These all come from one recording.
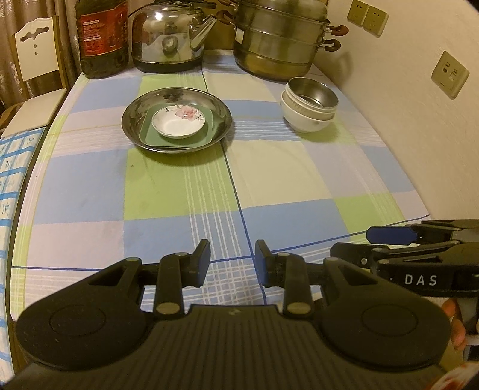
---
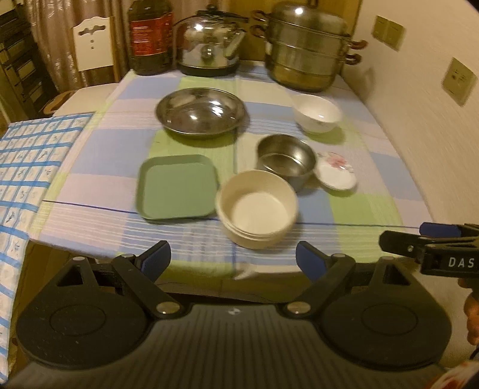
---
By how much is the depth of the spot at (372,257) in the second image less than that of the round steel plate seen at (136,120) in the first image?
7.6 cm
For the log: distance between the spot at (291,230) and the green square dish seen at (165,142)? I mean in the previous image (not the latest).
roughly 26.8 cm
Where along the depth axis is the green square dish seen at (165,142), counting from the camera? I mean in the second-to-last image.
roughly 39.4 cm
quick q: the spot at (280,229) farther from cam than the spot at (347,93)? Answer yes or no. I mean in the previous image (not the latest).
no
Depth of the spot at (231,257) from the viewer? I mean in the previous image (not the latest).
roughly 29.5 cm
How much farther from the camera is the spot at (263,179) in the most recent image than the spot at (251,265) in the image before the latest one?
7.2 cm
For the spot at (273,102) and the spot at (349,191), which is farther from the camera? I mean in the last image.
the spot at (273,102)
